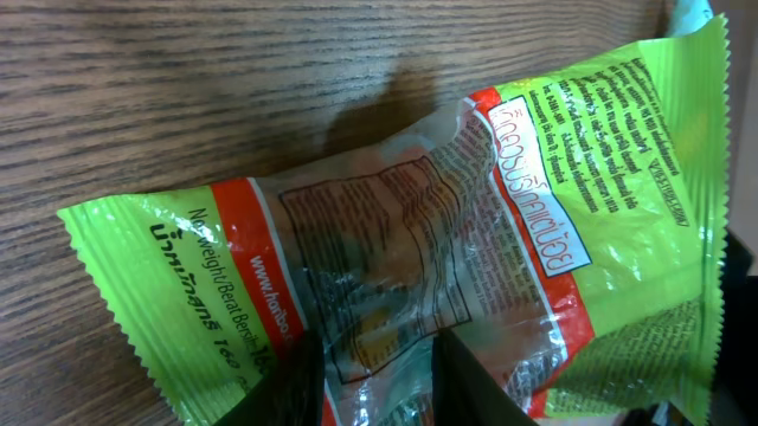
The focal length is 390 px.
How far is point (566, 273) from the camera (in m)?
0.099
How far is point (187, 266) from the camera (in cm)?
8.3
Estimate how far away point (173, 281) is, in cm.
8.3
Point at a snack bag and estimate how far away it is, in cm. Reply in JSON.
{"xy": [516, 226], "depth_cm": 10.1}
